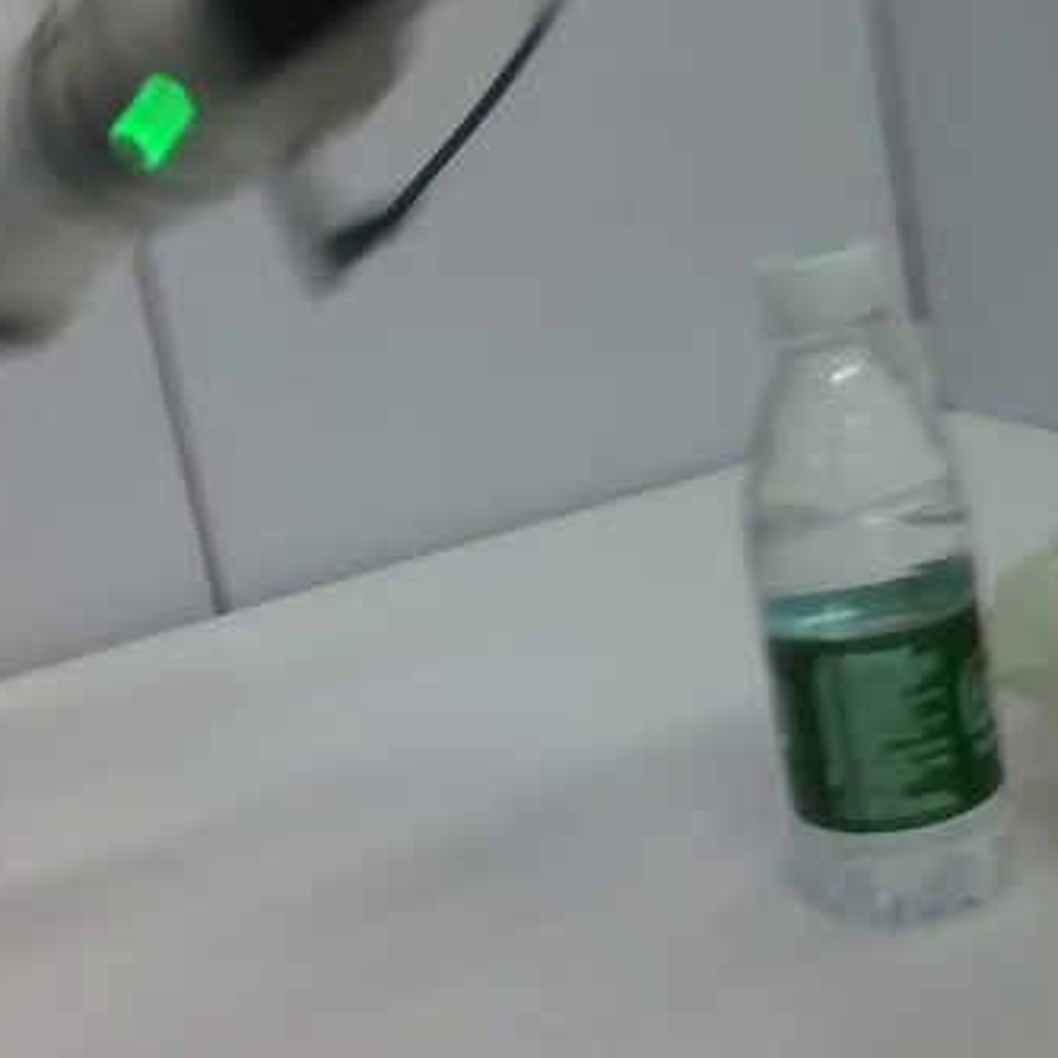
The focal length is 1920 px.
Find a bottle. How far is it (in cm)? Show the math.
Location: (865, 583)
Opposite edges: (818, 254), (913, 921)
Size in the image = √((913 - 818)² + (921 - 254)²) = 674 px
Actual size ≈ 17.6 cm
Depth = focal length · actual size / size in the image = 1920 · 17.6 / 674 = 50.1 cm
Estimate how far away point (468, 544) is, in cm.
97.4
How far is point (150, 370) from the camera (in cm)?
90.7
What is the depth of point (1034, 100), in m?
0.94
